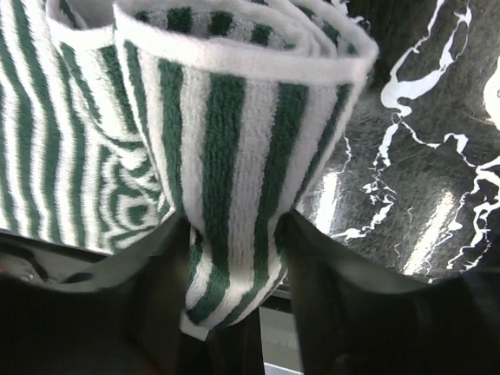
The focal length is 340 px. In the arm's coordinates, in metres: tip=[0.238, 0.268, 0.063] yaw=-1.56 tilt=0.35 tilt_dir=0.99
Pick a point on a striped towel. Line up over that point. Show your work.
Striped towel: at (195, 95)
Where the gripper would land: (265, 145)
Gap right in the picture ~ -0.004 m
Gap up in the picture ~ 0.065 m
Picture right, in the arm's axes = (cos(yaw), sin(yaw)) = (cos(-1.56), sin(-1.56)) = (0.011, -1.000)
Picture up, in the arm's axes = (-sin(yaw), cos(yaw)) = (1.000, 0.011)
Move = gap right * picture right + gap up * picture up = -0.004 * (0.011, -1.000) + 0.065 * (1.000, 0.011) = (0.065, 0.005) m
New position = tip + move = (0.238, 0.268) + (0.065, 0.005) = (0.303, 0.273) m
Distance to move = sqrt(0.065**2 + 0.005**2) = 0.065 m
Lined up to begin with (within 0.02 m)? 0.065 >= 0.02, so no
